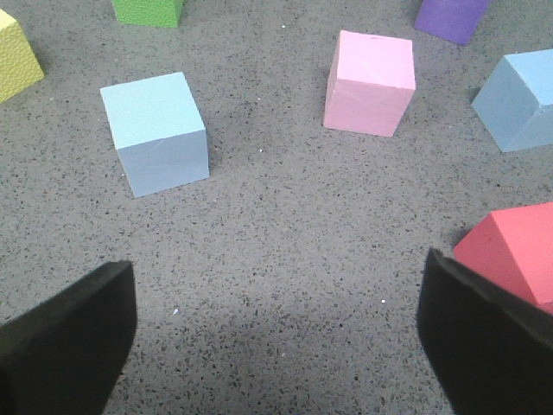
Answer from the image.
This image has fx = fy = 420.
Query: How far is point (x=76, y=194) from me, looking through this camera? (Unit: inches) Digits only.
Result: 12.8
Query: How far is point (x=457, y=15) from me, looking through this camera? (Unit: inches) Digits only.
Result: 17.2
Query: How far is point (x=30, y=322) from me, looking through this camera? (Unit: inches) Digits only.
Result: 2.8
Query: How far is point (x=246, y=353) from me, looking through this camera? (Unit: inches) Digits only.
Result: 10.7
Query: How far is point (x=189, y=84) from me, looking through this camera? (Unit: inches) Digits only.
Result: 15.6
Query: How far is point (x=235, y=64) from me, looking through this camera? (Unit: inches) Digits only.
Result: 16.3
